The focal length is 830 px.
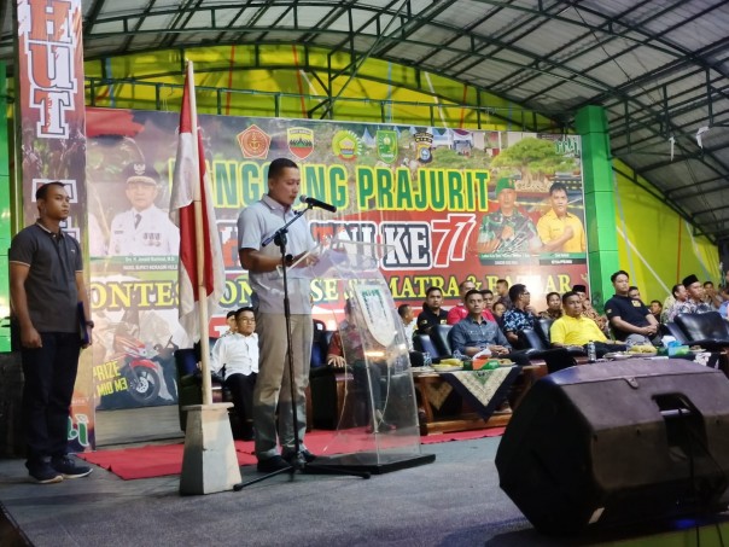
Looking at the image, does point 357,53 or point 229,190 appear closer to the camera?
point 229,190

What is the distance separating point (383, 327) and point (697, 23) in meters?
11.0

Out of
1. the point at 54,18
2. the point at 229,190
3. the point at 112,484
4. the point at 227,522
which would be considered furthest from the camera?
the point at 229,190

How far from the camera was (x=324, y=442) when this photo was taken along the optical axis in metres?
5.42

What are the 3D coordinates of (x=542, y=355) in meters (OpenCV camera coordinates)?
(1.43, 0.66, 6.63)

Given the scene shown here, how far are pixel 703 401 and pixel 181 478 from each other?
216 cm

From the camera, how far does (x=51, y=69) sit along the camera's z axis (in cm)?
550

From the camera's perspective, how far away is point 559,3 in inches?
504

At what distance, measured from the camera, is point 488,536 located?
233 cm

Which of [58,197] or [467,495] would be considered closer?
[467,495]

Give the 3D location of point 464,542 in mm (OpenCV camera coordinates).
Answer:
(274, 740, 2277)

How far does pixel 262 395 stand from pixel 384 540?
5.30ft

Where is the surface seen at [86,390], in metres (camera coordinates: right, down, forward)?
(-1.82, 0.77, 5.42)

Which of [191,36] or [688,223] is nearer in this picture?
[191,36]

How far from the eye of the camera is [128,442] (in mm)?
6422

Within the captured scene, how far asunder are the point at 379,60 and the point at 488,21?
7.61 feet

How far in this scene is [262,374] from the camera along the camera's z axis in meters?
3.86

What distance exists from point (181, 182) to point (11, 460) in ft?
7.97

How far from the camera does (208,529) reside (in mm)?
2676

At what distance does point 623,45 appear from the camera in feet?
45.1

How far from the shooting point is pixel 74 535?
268 centimetres

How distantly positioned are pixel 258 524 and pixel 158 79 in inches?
465

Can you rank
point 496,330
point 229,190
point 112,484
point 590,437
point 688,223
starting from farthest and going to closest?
point 688,223, point 229,190, point 496,330, point 112,484, point 590,437
